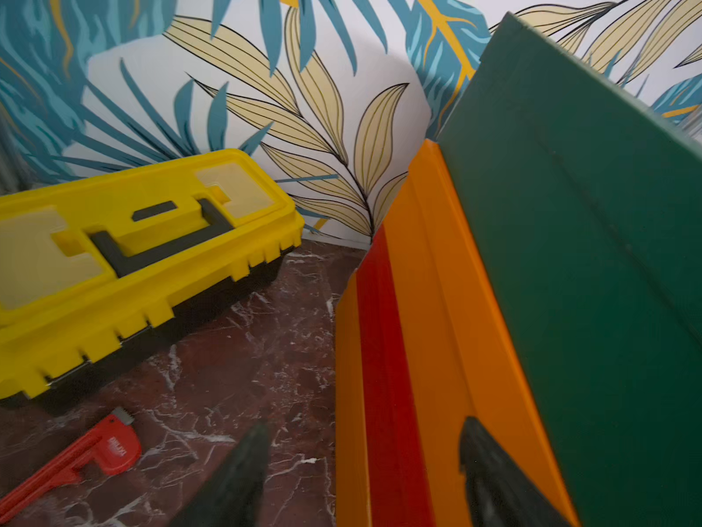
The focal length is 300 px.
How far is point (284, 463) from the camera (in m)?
0.404
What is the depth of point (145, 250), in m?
0.313
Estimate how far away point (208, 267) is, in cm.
35.1
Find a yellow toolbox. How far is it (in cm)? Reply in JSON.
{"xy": [77, 264], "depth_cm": 27.8}
